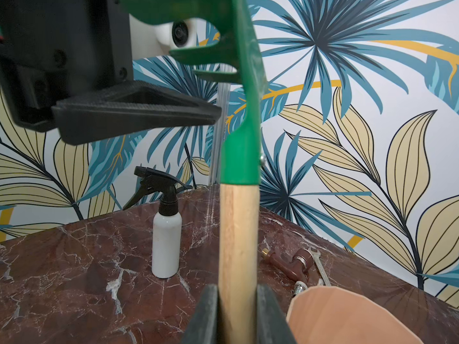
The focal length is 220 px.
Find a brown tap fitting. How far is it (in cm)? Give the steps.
Pixel: (293, 268)
Endpoints: (264, 258), (310, 267)
Span in the image = sqrt((310 - 264)**2 + (267 - 258)**2) = 47 px
Physical span ~ 9.5 cm
Distance = focal length * physical span / span in the image = 220 * 9.5 / 47 = 44.5 cm
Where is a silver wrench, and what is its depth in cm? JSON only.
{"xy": [319, 267], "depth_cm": 46.7}
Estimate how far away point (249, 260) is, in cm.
7.9
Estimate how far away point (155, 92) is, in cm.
13.9
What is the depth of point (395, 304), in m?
0.412
